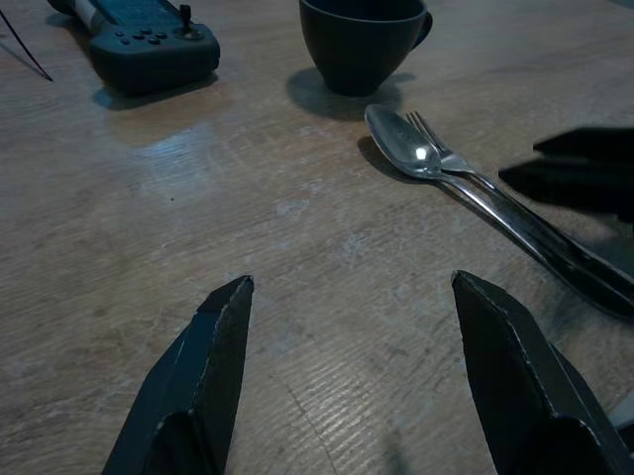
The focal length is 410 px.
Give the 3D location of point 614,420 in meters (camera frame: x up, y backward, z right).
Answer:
(-0.076, -0.166, 0.118)

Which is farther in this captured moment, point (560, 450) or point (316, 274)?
point (316, 274)

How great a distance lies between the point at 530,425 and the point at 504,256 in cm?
16.7

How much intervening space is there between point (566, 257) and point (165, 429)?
228mm

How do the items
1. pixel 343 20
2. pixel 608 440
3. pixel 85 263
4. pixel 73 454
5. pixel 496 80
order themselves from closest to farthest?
pixel 608 440, pixel 73 454, pixel 85 263, pixel 343 20, pixel 496 80

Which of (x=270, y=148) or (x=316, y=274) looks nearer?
(x=316, y=274)

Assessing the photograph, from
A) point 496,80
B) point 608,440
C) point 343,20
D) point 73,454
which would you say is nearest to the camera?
point 608,440

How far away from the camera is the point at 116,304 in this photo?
0.582 ft

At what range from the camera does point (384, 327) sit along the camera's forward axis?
184mm

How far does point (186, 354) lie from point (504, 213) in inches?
8.68

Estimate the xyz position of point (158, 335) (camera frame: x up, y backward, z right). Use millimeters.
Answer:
(-43, -169, -69)

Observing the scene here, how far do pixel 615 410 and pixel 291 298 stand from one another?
0.474ft

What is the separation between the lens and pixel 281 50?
0.367 metres

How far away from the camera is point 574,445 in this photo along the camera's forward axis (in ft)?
0.210

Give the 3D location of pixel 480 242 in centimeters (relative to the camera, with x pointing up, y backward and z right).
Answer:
(-0.5, -22.8, 8.8)

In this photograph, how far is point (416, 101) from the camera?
0.328 meters

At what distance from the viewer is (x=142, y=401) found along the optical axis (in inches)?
2.58

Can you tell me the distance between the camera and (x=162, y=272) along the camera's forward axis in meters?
0.191

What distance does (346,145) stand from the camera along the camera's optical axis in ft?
0.908

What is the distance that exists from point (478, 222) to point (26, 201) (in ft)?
0.822

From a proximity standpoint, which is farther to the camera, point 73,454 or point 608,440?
point 73,454

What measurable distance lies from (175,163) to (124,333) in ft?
0.377

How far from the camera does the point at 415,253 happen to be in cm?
21.7
